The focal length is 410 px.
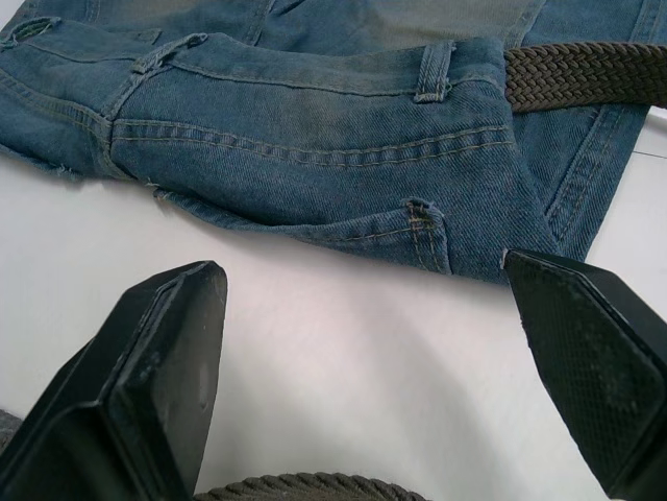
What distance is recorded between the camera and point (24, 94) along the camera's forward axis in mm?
269

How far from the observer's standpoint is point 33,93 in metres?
0.27

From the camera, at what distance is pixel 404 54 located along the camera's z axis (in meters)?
0.19

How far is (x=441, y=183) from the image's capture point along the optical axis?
16.3cm

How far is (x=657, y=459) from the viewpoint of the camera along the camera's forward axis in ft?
0.19

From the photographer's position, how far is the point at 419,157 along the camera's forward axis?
169mm

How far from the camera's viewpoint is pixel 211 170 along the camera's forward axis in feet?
0.65

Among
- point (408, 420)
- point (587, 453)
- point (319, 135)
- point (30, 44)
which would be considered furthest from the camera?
point (30, 44)

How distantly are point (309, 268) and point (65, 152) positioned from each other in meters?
0.17

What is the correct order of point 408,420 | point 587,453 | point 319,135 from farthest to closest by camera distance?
1. point 319,135
2. point 408,420
3. point 587,453

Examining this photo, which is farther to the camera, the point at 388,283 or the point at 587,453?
the point at 388,283

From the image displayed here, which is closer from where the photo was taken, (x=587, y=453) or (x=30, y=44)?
(x=587, y=453)

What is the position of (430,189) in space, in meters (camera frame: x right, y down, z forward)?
(0.040, -0.023, 0.163)

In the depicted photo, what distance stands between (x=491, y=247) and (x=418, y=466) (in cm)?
8.0

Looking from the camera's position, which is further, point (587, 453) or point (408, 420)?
point (408, 420)

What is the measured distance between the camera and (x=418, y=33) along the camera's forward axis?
261 millimetres

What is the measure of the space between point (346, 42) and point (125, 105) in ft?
0.47

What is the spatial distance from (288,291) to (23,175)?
0.20 meters

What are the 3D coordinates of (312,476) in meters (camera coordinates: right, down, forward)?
(-0.006, 0.077, 0.137)

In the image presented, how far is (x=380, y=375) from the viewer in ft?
0.51

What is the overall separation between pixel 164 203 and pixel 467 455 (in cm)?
18.6

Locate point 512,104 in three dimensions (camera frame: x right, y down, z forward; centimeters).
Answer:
(9.2, -7.1, 20.5)

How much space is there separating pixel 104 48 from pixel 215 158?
18.1 centimetres
